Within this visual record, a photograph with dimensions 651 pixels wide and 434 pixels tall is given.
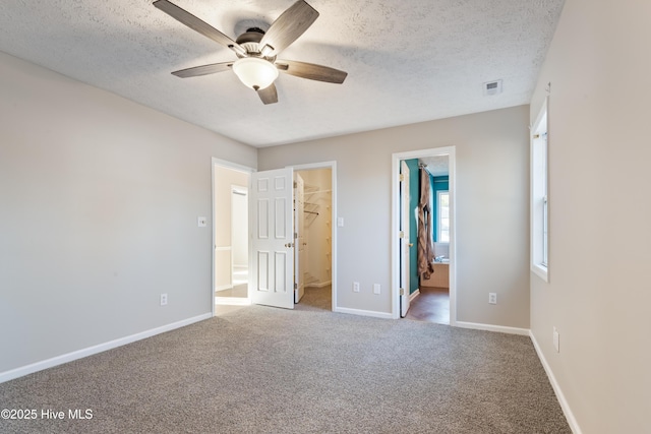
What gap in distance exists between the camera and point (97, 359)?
107 inches

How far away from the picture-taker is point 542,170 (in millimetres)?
2992

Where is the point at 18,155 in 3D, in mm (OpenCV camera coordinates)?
(-2369, -479, 2434)

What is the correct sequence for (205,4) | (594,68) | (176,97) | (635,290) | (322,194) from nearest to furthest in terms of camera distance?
(635,290) → (594,68) → (205,4) → (176,97) → (322,194)

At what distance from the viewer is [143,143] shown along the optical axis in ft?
11.0

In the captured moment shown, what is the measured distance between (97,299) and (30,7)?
228cm

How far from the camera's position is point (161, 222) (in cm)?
350

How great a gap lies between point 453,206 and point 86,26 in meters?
3.57

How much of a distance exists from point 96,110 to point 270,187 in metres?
2.27

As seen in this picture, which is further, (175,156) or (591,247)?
(175,156)

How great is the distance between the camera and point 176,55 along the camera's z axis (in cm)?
238

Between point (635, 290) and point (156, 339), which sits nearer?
point (635, 290)

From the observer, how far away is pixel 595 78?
143 centimetres

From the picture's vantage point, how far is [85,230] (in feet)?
9.29

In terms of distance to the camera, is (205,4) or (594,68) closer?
(594,68)

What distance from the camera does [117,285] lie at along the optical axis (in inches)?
121

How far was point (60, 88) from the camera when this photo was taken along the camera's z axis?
2.68 meters

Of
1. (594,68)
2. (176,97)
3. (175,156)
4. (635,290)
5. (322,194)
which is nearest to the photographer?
(635,290)

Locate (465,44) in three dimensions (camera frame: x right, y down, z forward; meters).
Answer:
(0.99, -1.23, 2.24)

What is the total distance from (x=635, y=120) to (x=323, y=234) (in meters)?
5.35

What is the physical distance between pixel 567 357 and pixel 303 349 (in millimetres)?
2016

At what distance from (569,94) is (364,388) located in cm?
227

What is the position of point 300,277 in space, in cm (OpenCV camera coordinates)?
(-41, 101, 523)
